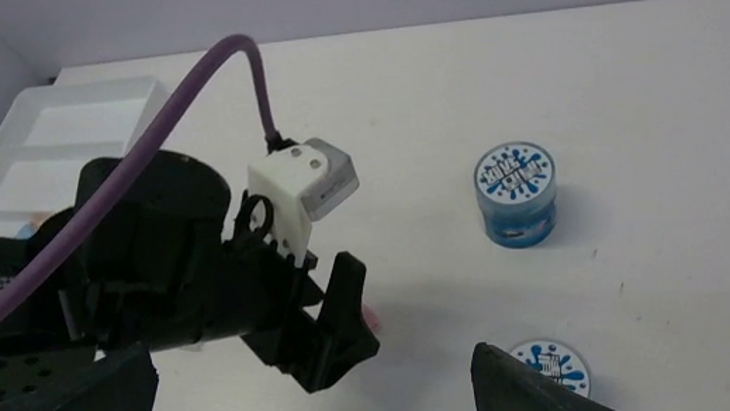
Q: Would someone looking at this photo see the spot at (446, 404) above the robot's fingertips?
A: no
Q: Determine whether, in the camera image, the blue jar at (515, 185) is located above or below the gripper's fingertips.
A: above
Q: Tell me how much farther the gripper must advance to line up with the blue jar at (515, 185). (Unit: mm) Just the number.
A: 263
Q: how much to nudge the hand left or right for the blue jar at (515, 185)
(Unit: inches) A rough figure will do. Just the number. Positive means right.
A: 6
